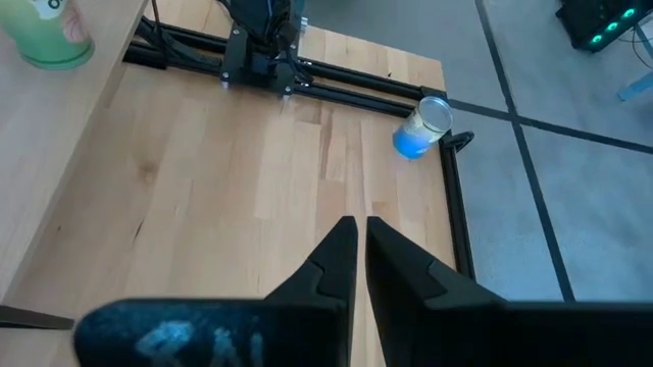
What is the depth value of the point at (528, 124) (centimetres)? Relative to the camera, the point at (528, 124) sits at a depth of 212.4 centimetres.
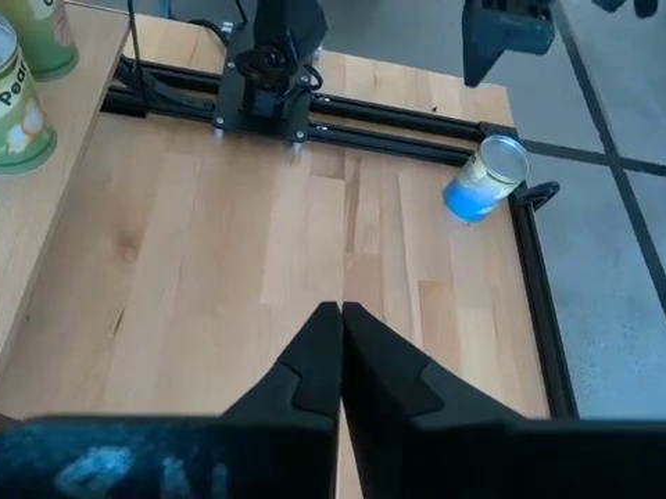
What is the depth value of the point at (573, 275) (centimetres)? Relative to the camera, the point at (573, 275) sits at a depth of 173.9 centimetres.
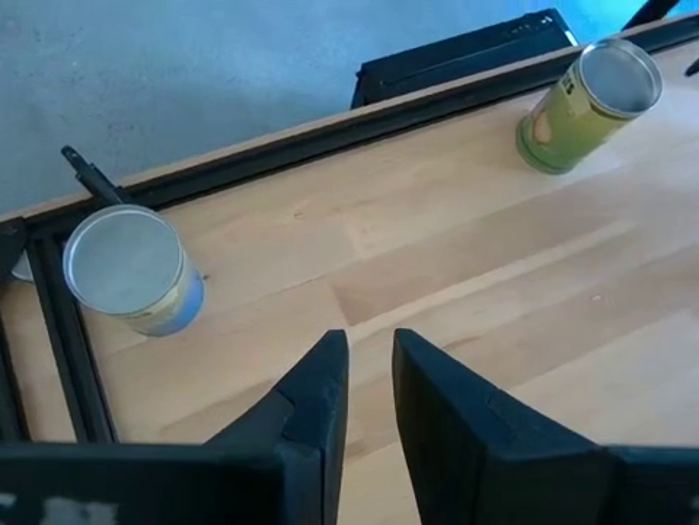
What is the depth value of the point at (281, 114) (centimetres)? Relative to the camera, the point at (281, 114) sits at a depth of 135.0 centimetres.
